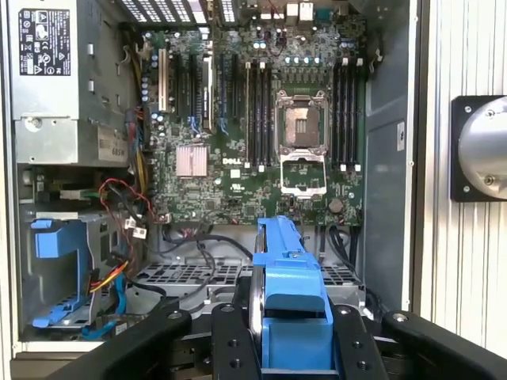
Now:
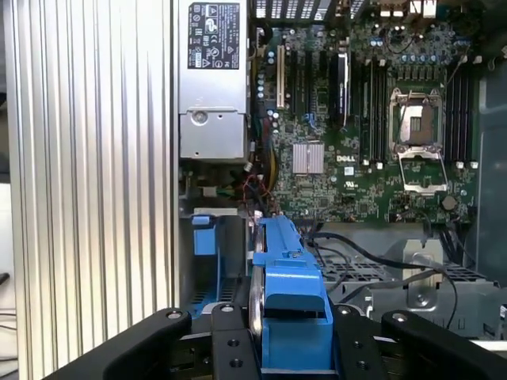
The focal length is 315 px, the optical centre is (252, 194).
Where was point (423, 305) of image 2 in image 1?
hidden
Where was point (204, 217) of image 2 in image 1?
[46, 221]
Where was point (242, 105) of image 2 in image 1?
[75, 111]
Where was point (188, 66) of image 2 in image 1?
[21, 73]
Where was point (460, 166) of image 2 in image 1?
[343, 169]
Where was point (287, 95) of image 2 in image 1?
[171, 98]
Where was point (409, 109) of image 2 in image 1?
[294, 111]
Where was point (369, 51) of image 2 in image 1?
[254, 54]
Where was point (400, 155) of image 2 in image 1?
[283, 157]
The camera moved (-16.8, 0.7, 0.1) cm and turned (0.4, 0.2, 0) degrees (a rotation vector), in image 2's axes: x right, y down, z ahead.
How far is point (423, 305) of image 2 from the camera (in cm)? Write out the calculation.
Match in image 1: hidden, so can't triangulate
Depth by eye ~ 38.0 cm
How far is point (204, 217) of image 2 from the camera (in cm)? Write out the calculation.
Match in image 1: (46, 221)
Lens distortion: small
Corrected for the turn = (46, 221) rotated by (-0.4, -0.2, 0) degrees = (44, 223)
Disparity in x = 44 - 204 = -160 px
Pixels from centre = 44 - 252 = -208 px
Depth = (focal length * move right - pixels from centre * move ahead) / disparity = (315 * (-16.8) - (-208) * 0.1) / (-160) = (-5292 - (-20.8)) / (-160) = -5271.2 / (-160) = 32.9 cm
